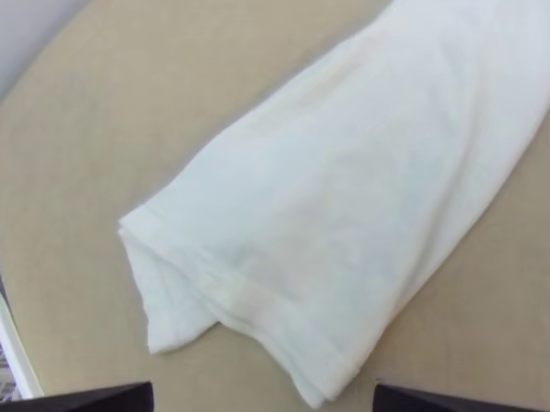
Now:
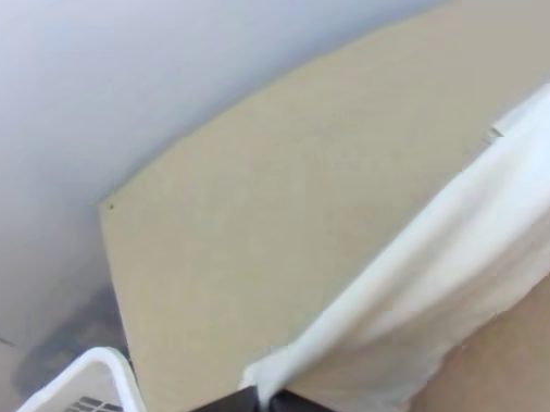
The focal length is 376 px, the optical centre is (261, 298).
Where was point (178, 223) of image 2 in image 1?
[36, 137]
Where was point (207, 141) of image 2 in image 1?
[64, 45]
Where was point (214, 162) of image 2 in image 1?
[69, 64]
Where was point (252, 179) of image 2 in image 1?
[101, 70]
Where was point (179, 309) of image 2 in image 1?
[37, 229]
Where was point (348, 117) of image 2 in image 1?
out of view
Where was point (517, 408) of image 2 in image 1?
[436, 303]
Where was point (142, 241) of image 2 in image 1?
[8, 166]
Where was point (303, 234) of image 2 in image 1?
[148, 114]
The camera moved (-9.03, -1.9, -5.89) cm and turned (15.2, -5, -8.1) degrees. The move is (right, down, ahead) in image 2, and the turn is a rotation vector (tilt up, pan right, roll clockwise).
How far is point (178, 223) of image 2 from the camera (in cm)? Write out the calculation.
In image 1: (36, 137)
Lens distortion: too large to triangulate
Depth ~ 43.6 cm
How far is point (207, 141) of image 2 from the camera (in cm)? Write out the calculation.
In image 1: (64, 45)
Lens distortion: too large to triangulate
Depth ~ 47.4 cm
